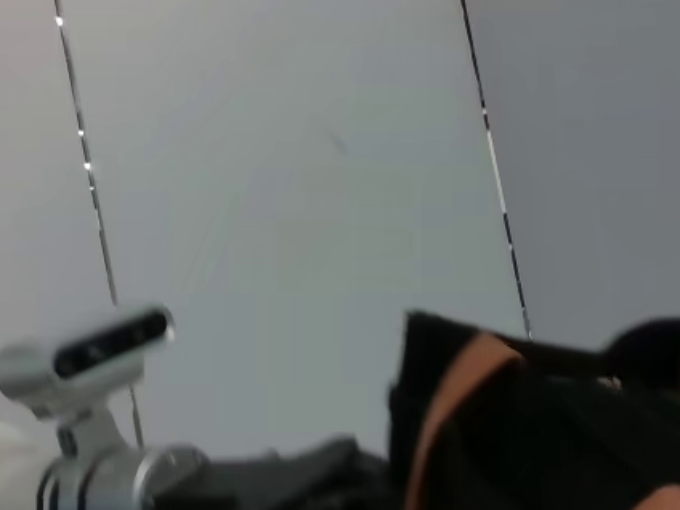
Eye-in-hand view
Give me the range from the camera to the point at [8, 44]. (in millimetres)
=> About 841 millimetres
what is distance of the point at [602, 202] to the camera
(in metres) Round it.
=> About 0.85 metres
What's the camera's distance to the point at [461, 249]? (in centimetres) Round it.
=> About 98 centimetres
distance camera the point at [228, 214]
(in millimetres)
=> About 897 millimetres
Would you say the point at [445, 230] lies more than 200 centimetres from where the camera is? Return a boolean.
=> False
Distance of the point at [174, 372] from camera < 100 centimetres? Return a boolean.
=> True
